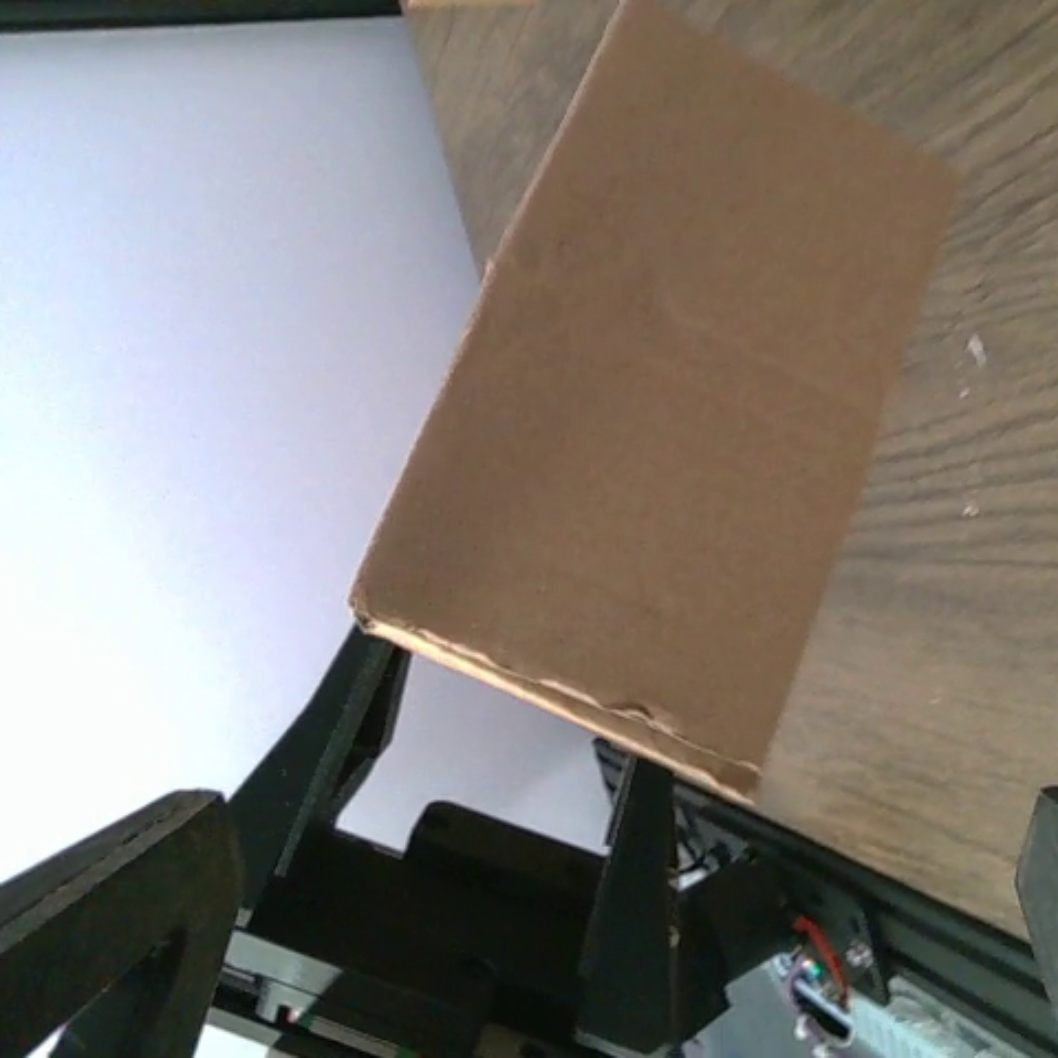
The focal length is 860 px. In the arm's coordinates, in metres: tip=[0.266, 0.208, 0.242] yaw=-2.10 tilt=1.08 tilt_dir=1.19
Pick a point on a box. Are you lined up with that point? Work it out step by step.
Box: at (613, 523)
Spot straight below the gripper: right of the image
Gap right in the image: about -0.035 m
Gap up in the image: about 0.018 m
Image right, in the arm's axes = (cos(yaw), sin(yaw)) = (cos(-2.10), sin(-2.10)) = (-0.505, -0.863)
Image up, in the arm's axes = (-sin(yaw), cos(yaw)) = (0.863, -0.505)
Move = gap right * image right + gap up * image up = -0.035 * (-0.505, -0.863) + 0.018 * (0.863, -0.505) = (0.033, 0.021) m
Target = tip + move = (0.266, 0.208) + (0.033, 0.021) = (0.299, 0.229) m
Length of the move = sqrt(0.033^2 + 0.021^2) = 0.039 m
Lined up (within 0.02 m)? 0.039 >= 0.02, so no
